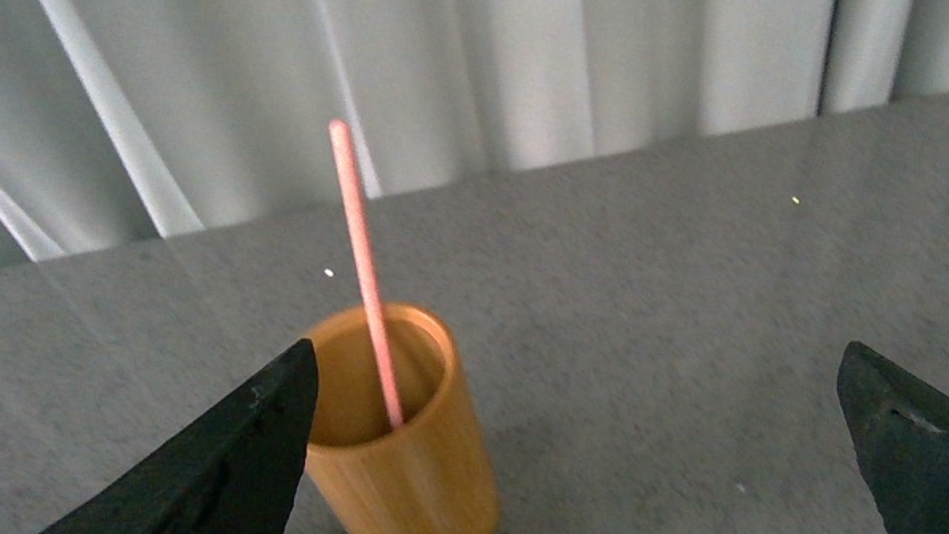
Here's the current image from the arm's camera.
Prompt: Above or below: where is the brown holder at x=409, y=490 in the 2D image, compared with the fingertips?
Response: Below.

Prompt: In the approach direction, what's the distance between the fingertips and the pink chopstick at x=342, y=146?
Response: Roughly 18.5 centimetres.

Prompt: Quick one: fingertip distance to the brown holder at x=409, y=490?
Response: Roughly 20.2 centimetres.

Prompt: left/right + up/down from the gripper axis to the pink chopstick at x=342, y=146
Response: Left: 8.4 centimetres, then down: 4.6 centimetres.

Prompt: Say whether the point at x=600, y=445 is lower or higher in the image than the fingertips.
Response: Lower.

